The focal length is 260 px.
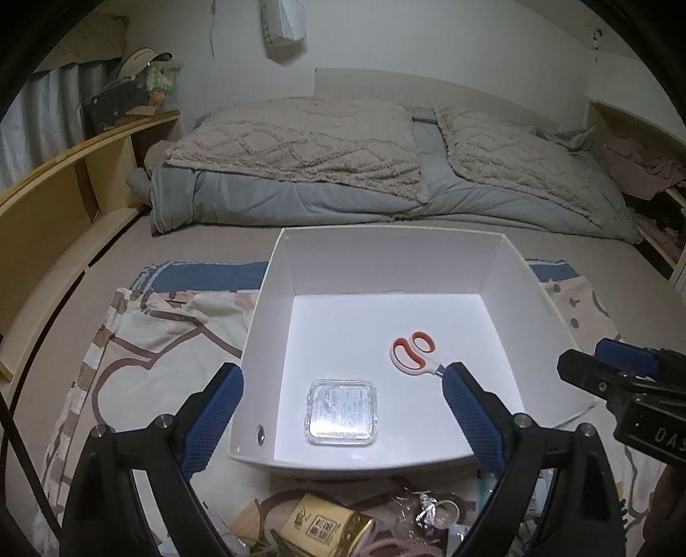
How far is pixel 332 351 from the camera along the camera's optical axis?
12.73 inches

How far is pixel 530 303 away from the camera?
0.851ft

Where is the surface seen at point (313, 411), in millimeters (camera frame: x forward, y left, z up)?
(261, 29, -126)

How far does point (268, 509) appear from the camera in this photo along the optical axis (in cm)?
18.2

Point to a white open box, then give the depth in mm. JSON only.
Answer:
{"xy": [266, 326], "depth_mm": 250}

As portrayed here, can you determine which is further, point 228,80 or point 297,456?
point 228,80

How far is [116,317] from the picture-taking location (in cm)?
30.8

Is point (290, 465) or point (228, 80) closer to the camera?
point (290, 465)

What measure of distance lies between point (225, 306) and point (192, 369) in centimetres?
10.5

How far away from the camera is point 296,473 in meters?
0.162

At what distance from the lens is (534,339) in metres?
0.248

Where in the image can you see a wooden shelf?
(52, 206)

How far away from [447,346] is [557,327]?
150mm

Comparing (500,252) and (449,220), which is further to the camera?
(449,220)

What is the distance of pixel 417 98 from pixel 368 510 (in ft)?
3.730

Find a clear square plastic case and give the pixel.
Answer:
(342, 412)

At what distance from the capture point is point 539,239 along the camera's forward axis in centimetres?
58.7

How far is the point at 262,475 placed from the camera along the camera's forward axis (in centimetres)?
21.2

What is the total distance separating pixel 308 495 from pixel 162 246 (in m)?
0.600

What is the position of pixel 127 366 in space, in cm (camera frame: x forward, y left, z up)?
(27.0, 29.9, -10.3)

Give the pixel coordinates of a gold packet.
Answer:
[326,527]
